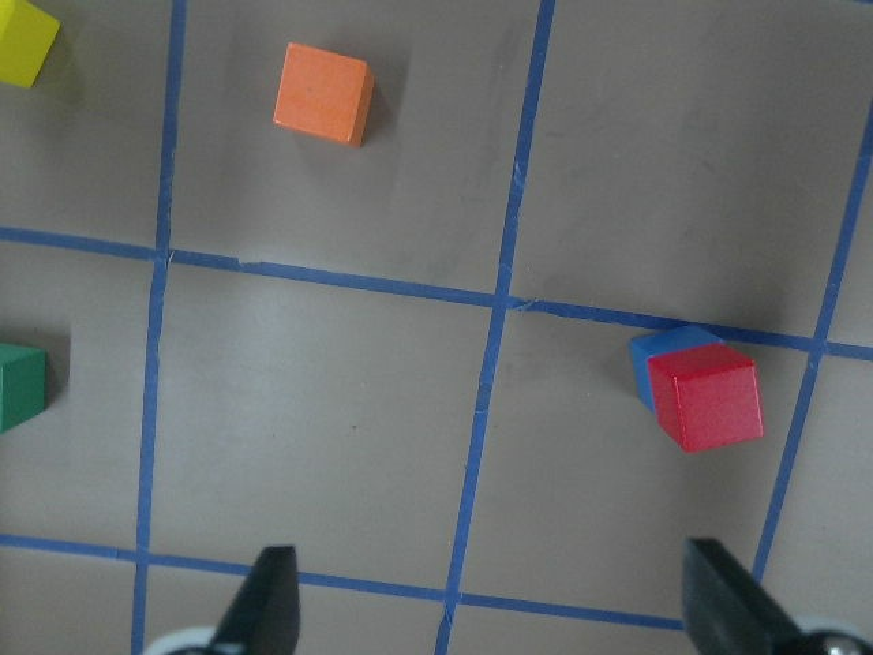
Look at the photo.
tcp to the red block at (704, 388) along the approach axis, how far
Give it in centimeters. Leave out the unit. Answer: 21
Need the left-right offset of the red block at (704, 388) wrt the fingertips. Give it in centimeters. Answer: right by 14
